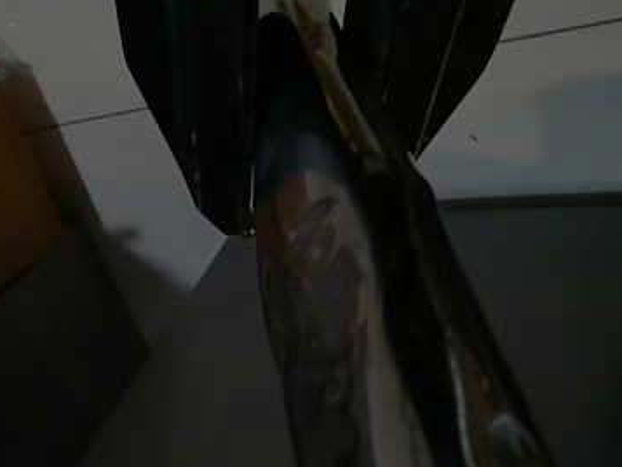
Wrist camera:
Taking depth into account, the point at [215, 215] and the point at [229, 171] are 0.008m apart.
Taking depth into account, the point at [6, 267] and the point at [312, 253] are 0.989m apart.
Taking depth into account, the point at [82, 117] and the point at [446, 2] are 0.986m apart.
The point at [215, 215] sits 0.086m from the camera.
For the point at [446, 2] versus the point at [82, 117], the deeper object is the point at [82, 117].
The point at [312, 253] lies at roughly 0.063m from the camera.
